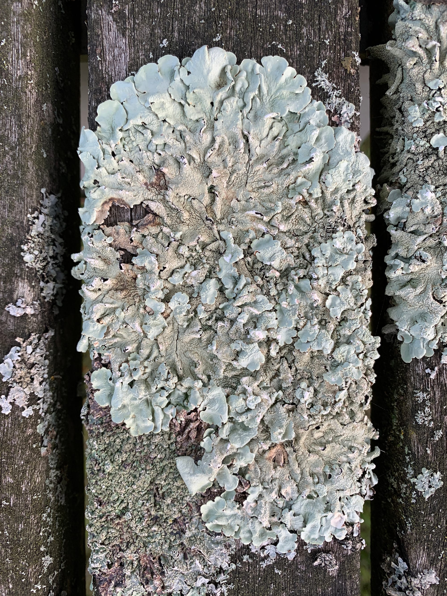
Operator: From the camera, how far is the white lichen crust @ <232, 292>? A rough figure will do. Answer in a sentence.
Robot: The white lichen crust @ <232, 292> is at a depth of 0.15 meters.
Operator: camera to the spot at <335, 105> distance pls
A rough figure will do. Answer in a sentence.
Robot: Seen from the camera, the spot at <335, 105> lies at a depth of 0.17 meters.
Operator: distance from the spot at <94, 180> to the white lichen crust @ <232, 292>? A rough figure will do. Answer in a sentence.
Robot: The white lichen crust @ <232, 292> lies at a distance from the spot at <94, 180> of about 0.06 meters.
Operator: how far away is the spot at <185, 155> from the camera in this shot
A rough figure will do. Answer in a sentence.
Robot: The depth of the spot at <185, 155> is 0.16 meters.
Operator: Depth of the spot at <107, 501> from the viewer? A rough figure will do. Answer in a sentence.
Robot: The distance from the camera to the spot at <107, 501> is 0.16 meters.
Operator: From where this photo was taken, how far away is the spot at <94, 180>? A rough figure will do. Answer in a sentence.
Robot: Along the camera's viewing axis, the spot at <94, 180> is 0.16 meters out.
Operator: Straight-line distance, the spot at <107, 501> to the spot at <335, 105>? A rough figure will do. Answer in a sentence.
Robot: As the crow flies, the spot at <107, 501> to the spot at <335, 105> is 0.16 meters.
